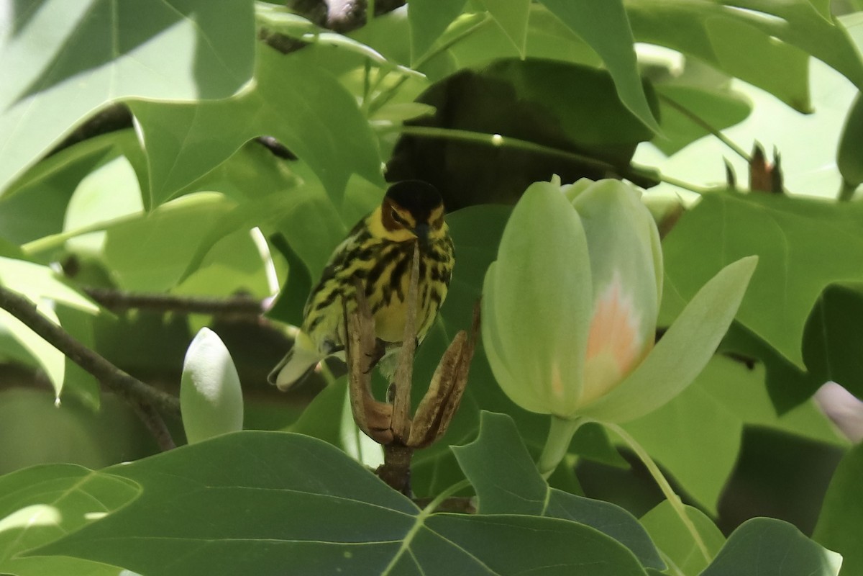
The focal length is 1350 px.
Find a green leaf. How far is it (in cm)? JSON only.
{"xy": [262, 113], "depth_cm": 34.1}
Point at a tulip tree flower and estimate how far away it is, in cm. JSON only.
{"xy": [594, 309], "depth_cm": 28.4}
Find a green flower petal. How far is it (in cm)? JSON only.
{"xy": [540, 303], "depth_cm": 28.1}
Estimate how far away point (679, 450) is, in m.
0.425
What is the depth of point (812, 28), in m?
0.344
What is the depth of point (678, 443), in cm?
42.5
